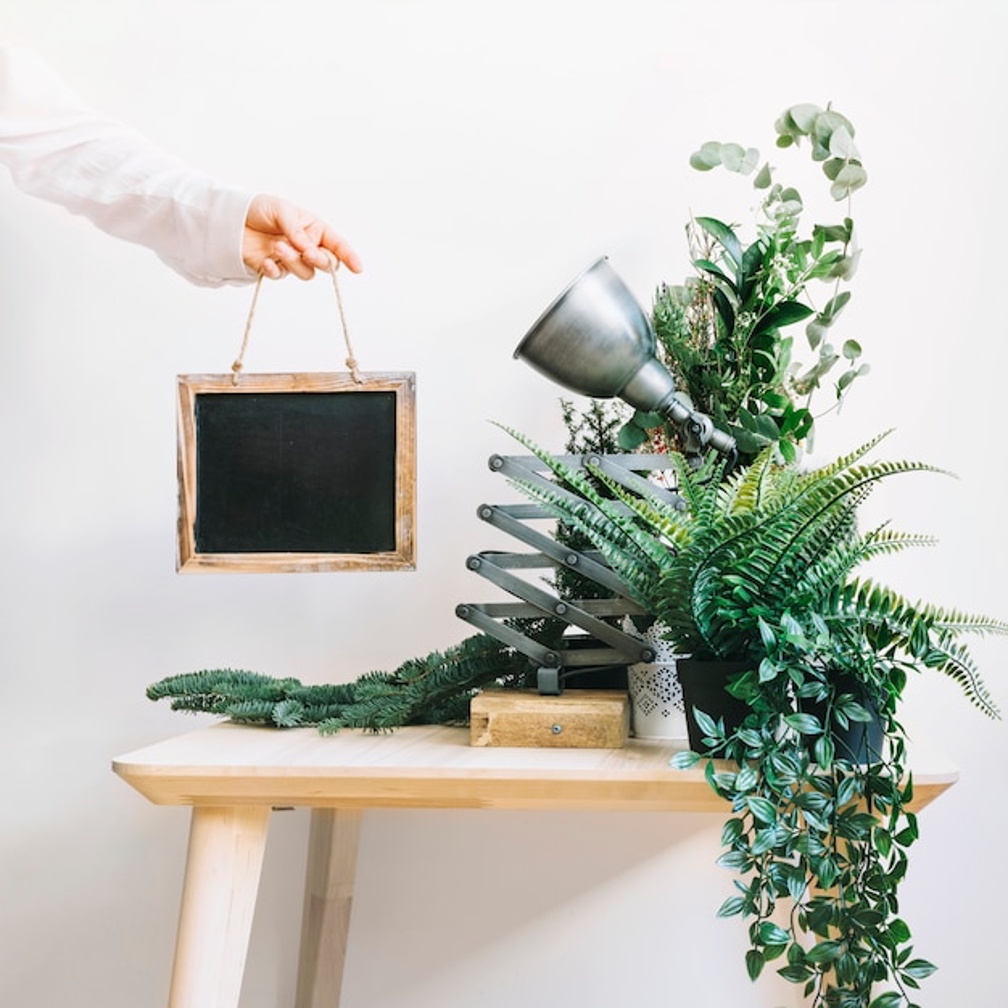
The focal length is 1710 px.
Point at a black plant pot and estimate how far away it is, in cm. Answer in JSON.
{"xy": [710, 696], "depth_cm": 205.6}
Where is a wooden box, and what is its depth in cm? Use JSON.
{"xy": [551, 718], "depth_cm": 220.3}
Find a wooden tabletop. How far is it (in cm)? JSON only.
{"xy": [422, 773], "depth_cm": 203.4}
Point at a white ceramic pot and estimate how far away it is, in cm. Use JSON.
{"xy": [656, 691], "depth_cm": 230.0}
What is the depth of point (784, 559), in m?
2.00
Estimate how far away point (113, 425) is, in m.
3.14
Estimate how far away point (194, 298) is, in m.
3.15
